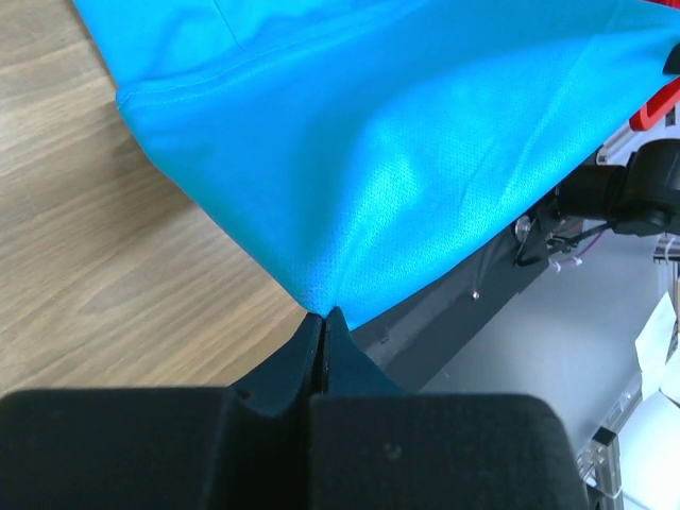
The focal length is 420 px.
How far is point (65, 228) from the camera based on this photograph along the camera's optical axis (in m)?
0.225

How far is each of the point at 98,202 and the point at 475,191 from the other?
0.660 feet

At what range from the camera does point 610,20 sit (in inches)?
7.60

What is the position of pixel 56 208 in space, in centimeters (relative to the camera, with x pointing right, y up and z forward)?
(-15.4, 2.8, 22.1)

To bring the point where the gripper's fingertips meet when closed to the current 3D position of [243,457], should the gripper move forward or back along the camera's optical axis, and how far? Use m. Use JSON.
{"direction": "back", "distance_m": 0.108}

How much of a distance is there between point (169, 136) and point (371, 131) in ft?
0.340

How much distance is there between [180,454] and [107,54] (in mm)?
248

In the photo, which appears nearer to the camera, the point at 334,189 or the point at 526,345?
the point at 334,189

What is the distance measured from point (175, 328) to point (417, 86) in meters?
0.206

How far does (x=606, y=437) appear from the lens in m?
0.723

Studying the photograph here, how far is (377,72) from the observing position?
0.207 meters

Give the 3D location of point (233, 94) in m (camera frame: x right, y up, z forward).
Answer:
(-0.058, 0.088, 0.220)

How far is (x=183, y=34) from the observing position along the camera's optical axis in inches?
8.93

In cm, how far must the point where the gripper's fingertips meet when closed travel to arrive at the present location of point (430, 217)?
5.4

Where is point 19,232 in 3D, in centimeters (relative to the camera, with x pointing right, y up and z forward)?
(-16.8, 1.5, 21.4)

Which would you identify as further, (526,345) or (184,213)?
(526,345)

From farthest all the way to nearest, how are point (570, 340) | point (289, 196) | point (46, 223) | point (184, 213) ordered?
point (570, 340)
point (184, 213)
point (46, 223)
point (289, 196)

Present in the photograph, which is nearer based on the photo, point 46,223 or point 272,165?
point 272,165

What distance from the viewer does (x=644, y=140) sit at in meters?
0.605

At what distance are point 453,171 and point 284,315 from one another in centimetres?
18.9

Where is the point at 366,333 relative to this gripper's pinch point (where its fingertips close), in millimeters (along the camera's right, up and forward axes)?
(27, -45, 214)

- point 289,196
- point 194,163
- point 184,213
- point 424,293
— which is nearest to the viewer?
point 289,196

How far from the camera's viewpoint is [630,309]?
0.700 metres

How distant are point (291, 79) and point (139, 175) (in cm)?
10.5

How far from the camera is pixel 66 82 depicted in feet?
0.699

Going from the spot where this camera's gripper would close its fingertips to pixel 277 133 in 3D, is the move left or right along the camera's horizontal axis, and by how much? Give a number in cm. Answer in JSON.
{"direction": "left", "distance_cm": 2.3}

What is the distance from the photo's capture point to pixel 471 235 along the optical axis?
0.163 m
